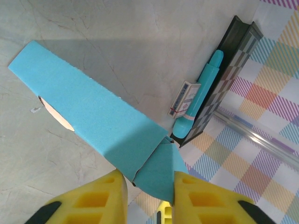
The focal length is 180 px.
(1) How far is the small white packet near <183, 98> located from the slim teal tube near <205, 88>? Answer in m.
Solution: 0.08 meters
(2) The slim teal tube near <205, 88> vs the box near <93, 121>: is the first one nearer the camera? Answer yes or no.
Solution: no
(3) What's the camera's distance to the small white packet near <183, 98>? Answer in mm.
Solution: 401 millimeters
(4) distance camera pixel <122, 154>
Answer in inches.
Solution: 3 inches
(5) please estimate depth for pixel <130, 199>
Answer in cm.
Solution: 66 centimeters
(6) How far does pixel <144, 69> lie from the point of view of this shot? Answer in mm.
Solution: 263 millimeters
